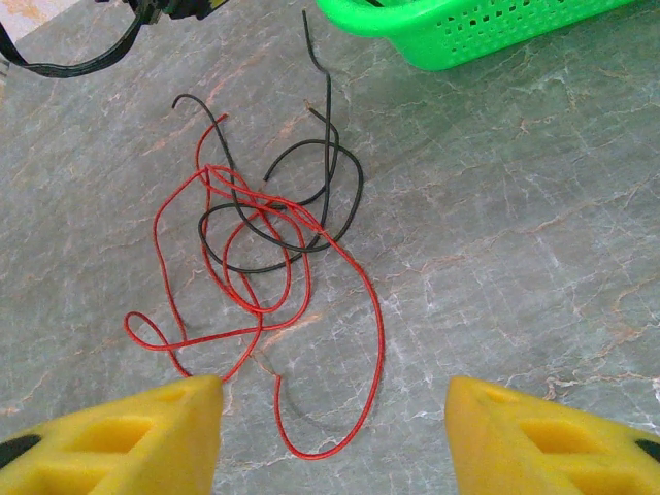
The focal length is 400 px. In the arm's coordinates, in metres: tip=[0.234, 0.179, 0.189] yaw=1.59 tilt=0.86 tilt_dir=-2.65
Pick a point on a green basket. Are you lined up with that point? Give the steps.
Green basket: pixel (438, 35)
Where the gripper would land if it went straight down: (472, 375)
Offset right in the picture ~ 0.011 m, ignoring height (the point only appears left of the landing spot because of the viewpoint)
Offset up in the picture ~ 0.198 m
Picture right, in the arm's axes = (cos(yaw), sin(yaw)) = (cos(1.59), sin(1.59)) = (-0.019, 1.000)
Picture up, in the arm's axes = (-sin(yaw), cos(yaw)) = (-1.000, -0.019)
Move = offset right * picture right + offset up * picture up = 0.011 * (-0.019, 1.000) + 0.198 * (-1.000, -0.019) = (-0.198, 0.007) m
Target = tip + move = (0.234, 0.179) + (-0.198, 0.007) = (0.036, 0.186) m
Length of the move = sqrt((-0.198)**2 + 0.007**2) = 0.198 m
Lined up (within 0.02 m)? 0.198 >= 0.02, so no
